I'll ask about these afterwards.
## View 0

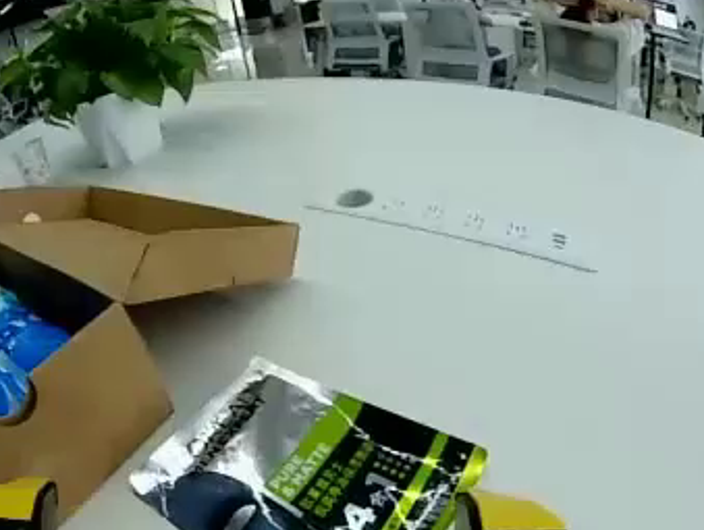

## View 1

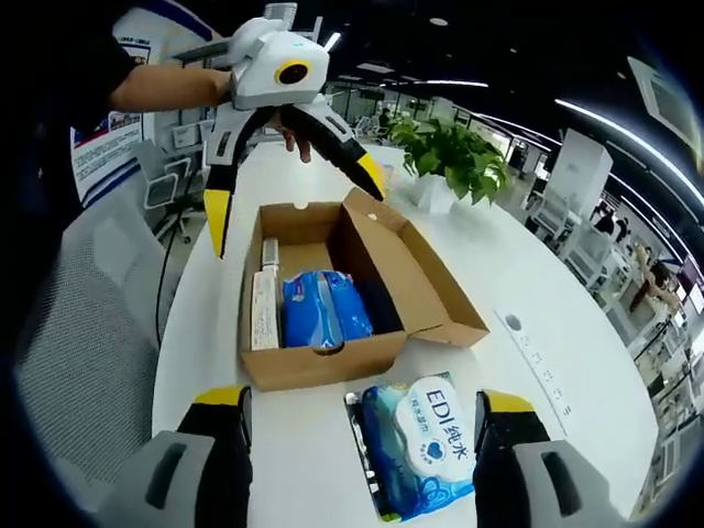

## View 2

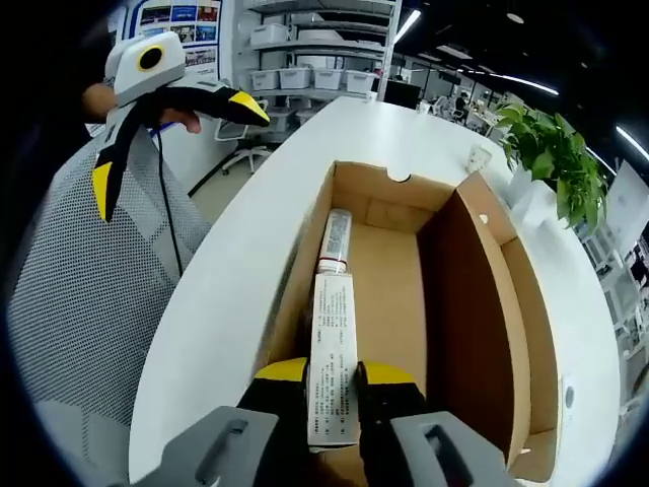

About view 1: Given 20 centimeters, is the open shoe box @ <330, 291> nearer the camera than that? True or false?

False

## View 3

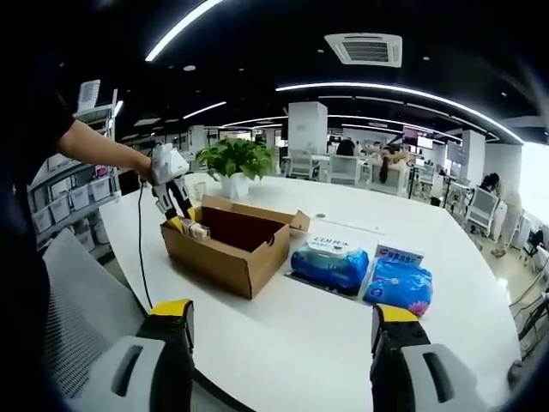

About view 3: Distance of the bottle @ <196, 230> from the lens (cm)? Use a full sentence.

The camera depth at the bottle @ <196, 230> is 36 centimeters.

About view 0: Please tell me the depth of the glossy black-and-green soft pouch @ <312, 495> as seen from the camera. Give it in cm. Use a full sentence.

Looking through the camera, the glossy black-and-green soft pouch @ <312, 495> is about 20 centimeters away.

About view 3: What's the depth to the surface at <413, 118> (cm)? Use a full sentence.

From where the picture was taken, the surface at <413, 118> is about 415 centimeters away.

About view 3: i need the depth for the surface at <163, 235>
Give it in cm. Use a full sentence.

The depth of the surface at <163, 235> is 40 centimeters.

